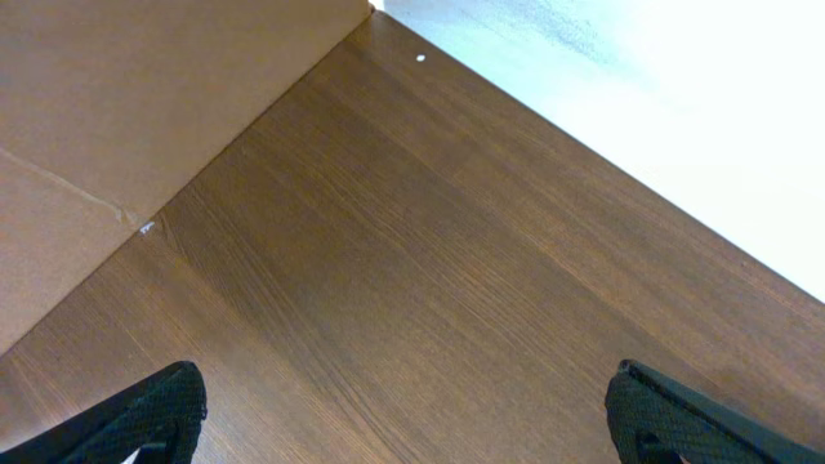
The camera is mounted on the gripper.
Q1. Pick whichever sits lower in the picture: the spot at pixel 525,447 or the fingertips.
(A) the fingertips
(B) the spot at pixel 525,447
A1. B

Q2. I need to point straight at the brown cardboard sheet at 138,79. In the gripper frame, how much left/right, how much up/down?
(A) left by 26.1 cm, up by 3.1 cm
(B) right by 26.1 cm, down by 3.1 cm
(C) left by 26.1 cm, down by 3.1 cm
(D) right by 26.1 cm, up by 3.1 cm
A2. A

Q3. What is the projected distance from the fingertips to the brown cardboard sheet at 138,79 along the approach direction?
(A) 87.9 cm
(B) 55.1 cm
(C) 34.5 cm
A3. C

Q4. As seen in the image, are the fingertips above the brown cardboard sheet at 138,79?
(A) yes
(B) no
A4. B

